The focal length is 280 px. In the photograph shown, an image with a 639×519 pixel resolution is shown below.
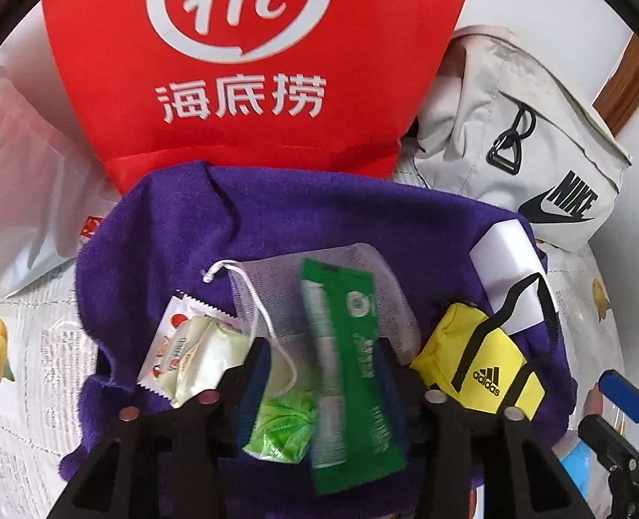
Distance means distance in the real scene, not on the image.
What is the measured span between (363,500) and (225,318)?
135 millimetres

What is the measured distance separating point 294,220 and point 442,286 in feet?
0.401

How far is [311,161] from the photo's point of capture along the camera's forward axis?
0.180 meters

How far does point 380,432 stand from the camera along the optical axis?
0.119m

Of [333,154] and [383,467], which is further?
[333,154]

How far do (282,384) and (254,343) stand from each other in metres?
0.029

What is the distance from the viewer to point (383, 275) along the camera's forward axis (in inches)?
6.97

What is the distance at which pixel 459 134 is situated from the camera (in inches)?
7.58

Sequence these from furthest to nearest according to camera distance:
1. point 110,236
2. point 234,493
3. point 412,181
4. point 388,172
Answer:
point 412,181
point 388,172
point 110,236
point 234,493

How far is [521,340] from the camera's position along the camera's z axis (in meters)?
0.182

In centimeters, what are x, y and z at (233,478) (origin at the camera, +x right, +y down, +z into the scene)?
(-4.7, 11.8, 10.8)

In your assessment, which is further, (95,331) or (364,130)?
(364,130)

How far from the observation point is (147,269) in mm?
152

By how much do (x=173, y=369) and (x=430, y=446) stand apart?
120 millimetres

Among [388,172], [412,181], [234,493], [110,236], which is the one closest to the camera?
[234,493]

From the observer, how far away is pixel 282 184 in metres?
0.179

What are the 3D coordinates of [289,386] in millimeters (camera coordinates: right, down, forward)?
(-15, 61, 121)

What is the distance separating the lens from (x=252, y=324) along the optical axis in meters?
0.129

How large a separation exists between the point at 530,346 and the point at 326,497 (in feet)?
0.664

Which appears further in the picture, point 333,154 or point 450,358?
point 333,154

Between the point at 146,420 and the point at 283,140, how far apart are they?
0.537 ft

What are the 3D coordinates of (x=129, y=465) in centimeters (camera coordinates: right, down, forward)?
(-4.8, 5.0, 4.1)

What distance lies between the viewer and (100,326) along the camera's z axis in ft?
0.358
